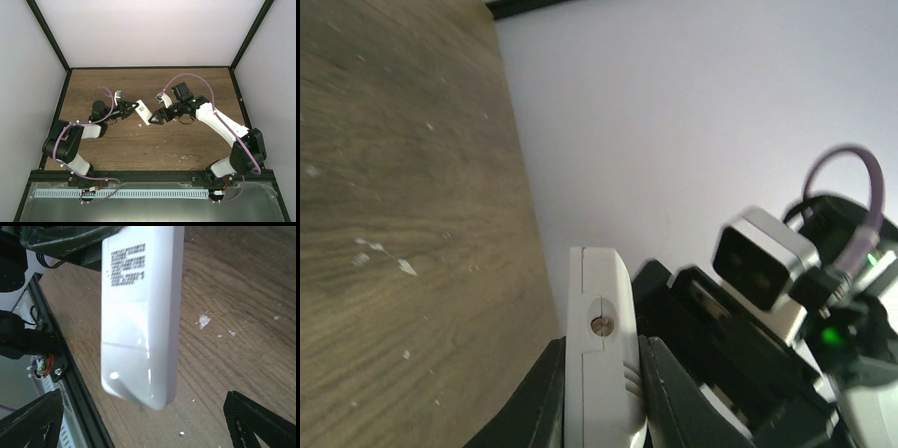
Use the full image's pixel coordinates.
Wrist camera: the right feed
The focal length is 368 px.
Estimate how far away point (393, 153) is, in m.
0.324
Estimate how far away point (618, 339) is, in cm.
8.0
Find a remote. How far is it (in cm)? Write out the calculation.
Location: (599, 298)
Edge pixels: (565, 347), (637, 347)
Size in pixels = 637 - 565 = 72 px
True size ≈ 1.6 cm
Depth = focal length * true size / size in pixels = 368 * 1.6 / 72 = 8.2 cm
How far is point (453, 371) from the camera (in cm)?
34.9
